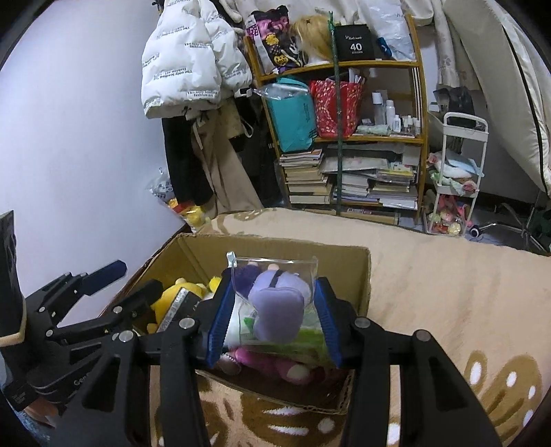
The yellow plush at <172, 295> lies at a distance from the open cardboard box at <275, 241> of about 5.7 inches.
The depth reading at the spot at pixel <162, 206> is 43.1 inches.
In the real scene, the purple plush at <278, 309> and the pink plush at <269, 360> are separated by 3.6 inches, point to point.
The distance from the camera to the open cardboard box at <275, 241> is 8.7 inches.
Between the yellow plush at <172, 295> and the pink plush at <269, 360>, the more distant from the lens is the yellow plush.
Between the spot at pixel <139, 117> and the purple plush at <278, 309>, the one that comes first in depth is the purple plush at <278, 309>.
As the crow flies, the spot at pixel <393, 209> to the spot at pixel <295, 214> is 27.9 inches.
